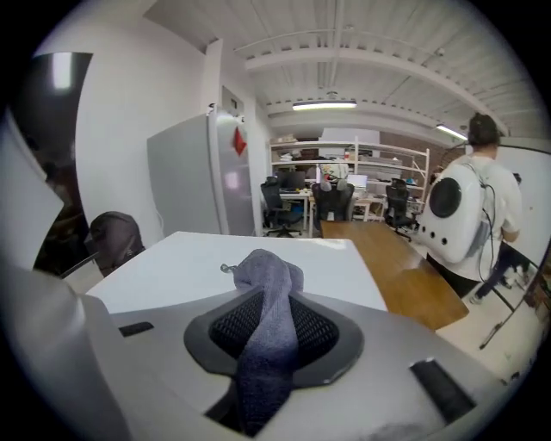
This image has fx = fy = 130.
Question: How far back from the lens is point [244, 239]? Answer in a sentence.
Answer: The camera is 0.270 m from point [244, 239].

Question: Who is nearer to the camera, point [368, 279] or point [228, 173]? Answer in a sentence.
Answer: Pretty sure it's point [368, 279].

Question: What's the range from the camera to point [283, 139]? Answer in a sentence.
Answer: I'd say 2.634 m.

